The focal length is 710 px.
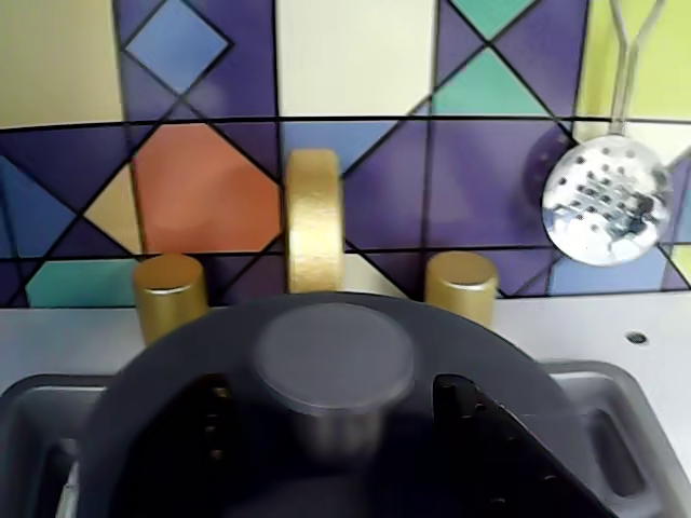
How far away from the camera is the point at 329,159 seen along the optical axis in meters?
0.201

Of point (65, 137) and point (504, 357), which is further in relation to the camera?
point (65, 137)

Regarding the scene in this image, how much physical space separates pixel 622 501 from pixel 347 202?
137 millimetres

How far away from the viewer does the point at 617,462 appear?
0.216 meters

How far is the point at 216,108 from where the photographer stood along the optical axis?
23.7cm

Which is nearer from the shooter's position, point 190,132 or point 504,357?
point 504,357

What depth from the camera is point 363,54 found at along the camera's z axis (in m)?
0.232

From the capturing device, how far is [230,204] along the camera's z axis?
0.256 m

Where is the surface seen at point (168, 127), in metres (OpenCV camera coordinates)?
(-0.069, -0.044, 0.239)

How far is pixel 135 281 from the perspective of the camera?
0.234 m

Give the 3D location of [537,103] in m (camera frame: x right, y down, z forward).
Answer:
(0.058, -0.054, 0.246)

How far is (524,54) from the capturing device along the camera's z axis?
23.7 centimetres

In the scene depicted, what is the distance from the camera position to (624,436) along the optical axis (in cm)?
22.4

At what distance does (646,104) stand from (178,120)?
0.168m

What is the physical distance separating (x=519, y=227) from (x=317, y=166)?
10.7 centimetres

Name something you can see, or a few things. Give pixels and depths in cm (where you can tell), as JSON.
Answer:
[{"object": "gold taps", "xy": [314, 221], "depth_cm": 18.5}, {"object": "lid", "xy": [335, 356]}]

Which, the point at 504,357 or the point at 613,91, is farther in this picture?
the point at 613,91

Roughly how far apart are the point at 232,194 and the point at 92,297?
0.246 ft
